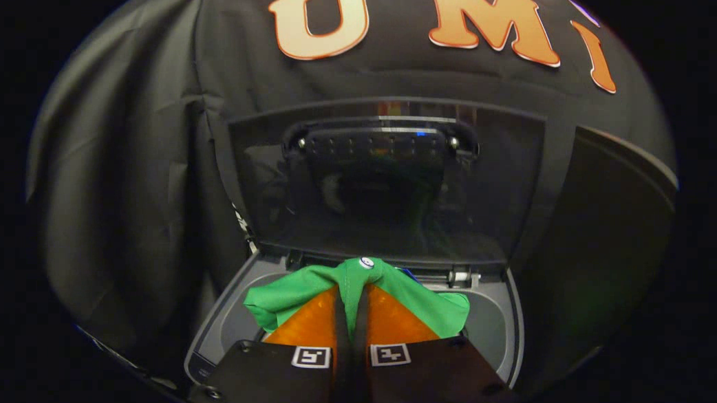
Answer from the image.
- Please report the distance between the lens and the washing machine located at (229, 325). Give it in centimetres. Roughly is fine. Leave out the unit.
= 26
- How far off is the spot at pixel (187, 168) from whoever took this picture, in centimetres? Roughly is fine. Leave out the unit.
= 49
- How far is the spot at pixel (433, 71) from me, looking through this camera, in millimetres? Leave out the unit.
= 418
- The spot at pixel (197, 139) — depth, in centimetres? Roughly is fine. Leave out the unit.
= 52
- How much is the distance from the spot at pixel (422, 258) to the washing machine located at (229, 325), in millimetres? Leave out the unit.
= 339
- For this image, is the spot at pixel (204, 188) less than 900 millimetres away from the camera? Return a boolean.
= True
